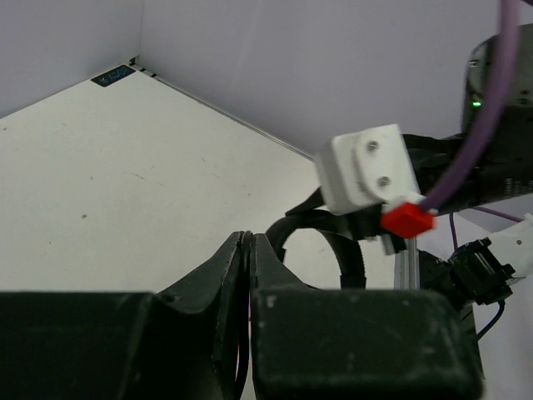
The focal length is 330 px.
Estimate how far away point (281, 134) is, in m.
0.796
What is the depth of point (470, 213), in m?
0.784
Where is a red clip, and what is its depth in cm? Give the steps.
Pixel: (407, 221)
Endpoints: (388, 230), (425, 212)
Span in pixels = sqrt((425 - 388)**2 + (230 - 212)**2) = 41 px
Actual span ~ 1.9 cm
Distance = focal length * actual span / span in pixels = 330 * 1.9 / 41 = 15.3 cm
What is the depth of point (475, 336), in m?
0.559
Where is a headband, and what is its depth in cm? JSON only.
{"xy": [354, 251], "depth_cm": 31.6}
